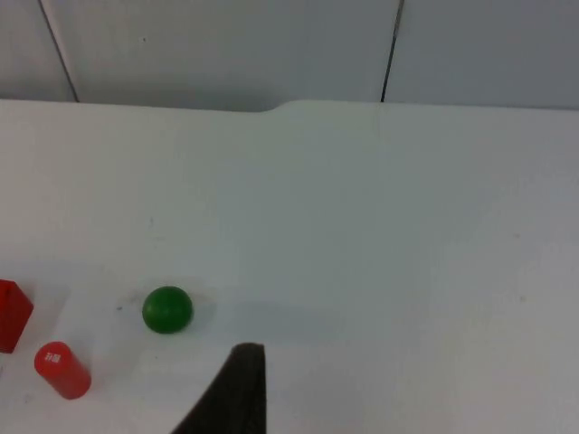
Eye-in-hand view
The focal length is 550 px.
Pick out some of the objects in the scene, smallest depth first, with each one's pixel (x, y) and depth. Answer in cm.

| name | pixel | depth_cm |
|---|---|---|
| red cylinder | [55, 362] | 43.3 |
| green ball | [166, 309] | 48.7 |

